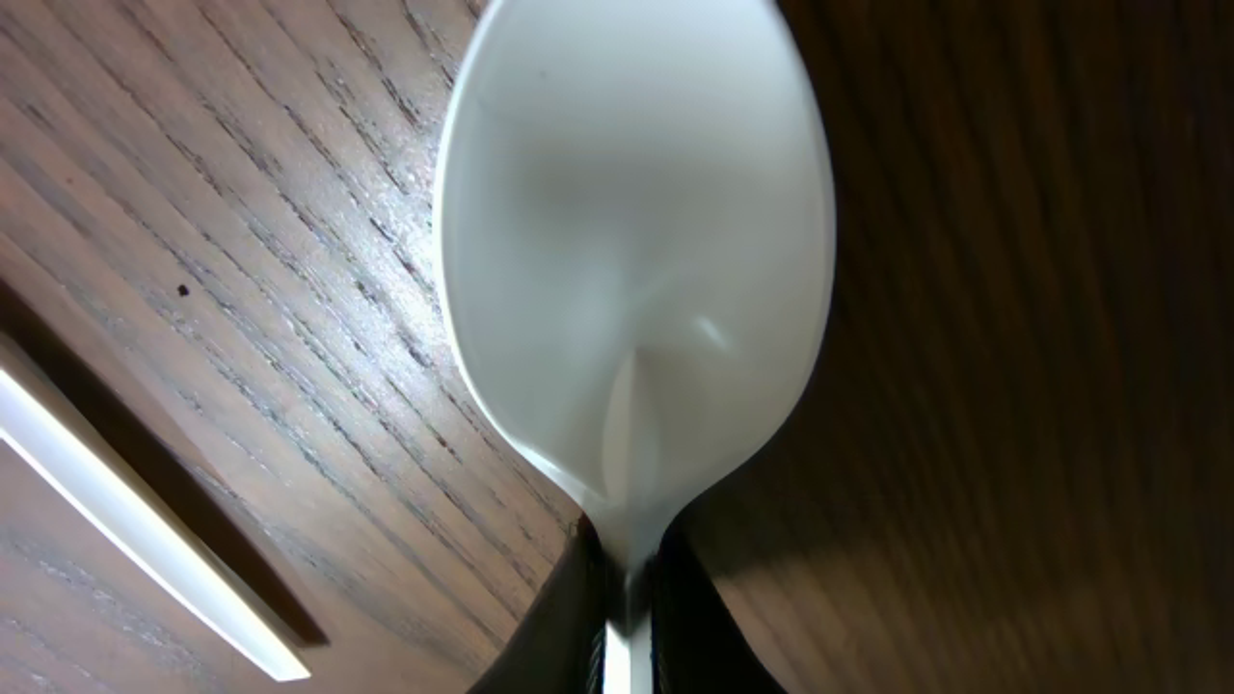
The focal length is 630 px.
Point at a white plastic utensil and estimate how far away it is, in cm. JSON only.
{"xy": [637, 201], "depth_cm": 6.1}
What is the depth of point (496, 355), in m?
0.071
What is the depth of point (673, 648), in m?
0.061
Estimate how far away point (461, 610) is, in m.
0.107
